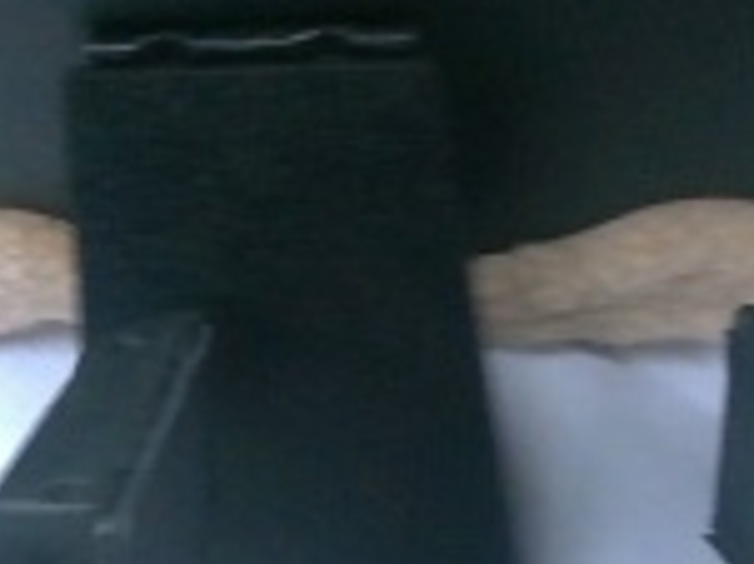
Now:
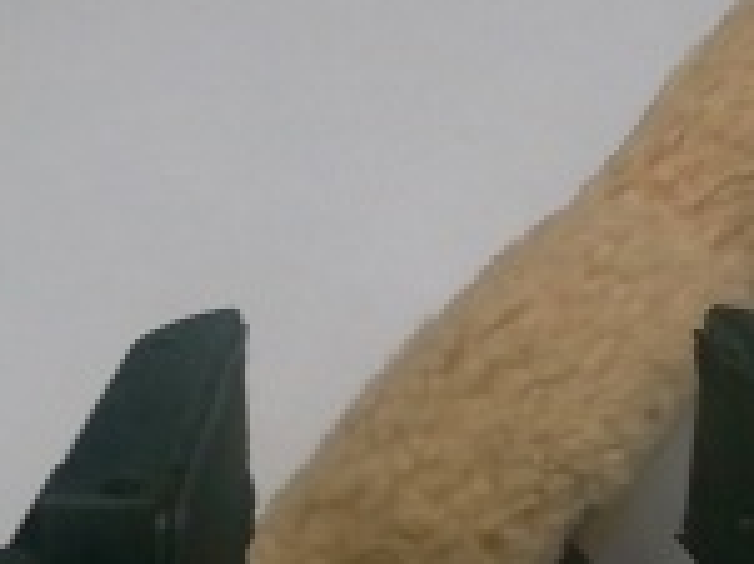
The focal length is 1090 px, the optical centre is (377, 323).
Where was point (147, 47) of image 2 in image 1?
out of view
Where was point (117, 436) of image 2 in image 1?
on the gripper
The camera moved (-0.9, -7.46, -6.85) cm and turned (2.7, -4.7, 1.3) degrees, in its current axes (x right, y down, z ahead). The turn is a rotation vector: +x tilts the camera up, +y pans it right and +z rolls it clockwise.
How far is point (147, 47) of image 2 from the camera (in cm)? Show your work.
Same point in image 1: out of view, so can't triangulate
Depth ≈ 41.2 cm
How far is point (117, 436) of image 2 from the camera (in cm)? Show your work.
Same point in image 1: it moves with the camera, so can't triangulate
Depth ≈ 8.0 cm
